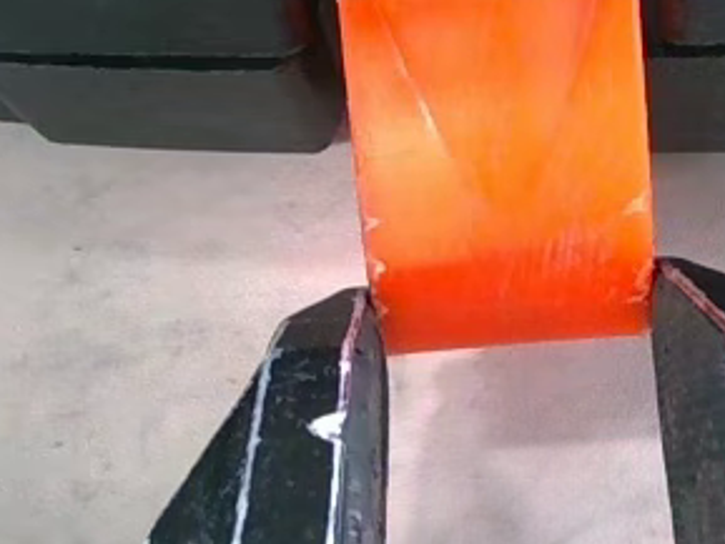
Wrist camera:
Question: Distance from camera to the orange latch at 492,146: does it exceed 7 centimeters?
Answer: yep

Question: Work out whether pixel 3,344 or pixel 23,6 is the more distant one.
Answer: pixel 3,344

Question: Please tell me the depth of pixel 317,272 as seen from the camera.
Answer: 12.3 centimeters

Question: With pixel 332,419 as zero, what's the depth of pixel 259,66?
Answer: 3.1 centimeters

Question: How far apart are pixel 317,272 and the orange latch at 492,146 in real space, point to point?
Answer: 4.2 centimeters

Question: please estimate depth for pixel 487,154
Answer: 8.7 centimeters

Question: Between pixel 487,154 and pixel 23,6, what's the distance?
Answer: 4.7 centimeters

